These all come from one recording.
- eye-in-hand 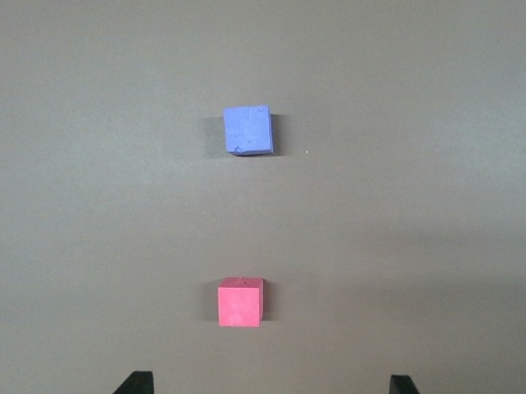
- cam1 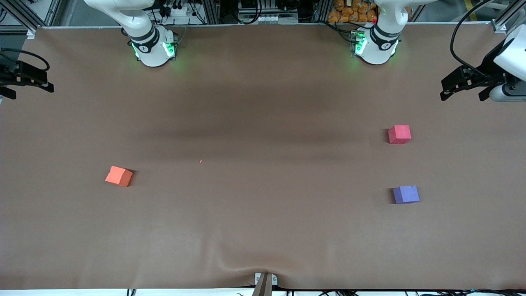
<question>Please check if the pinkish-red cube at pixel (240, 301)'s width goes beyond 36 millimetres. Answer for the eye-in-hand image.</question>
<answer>Yep.</answer>
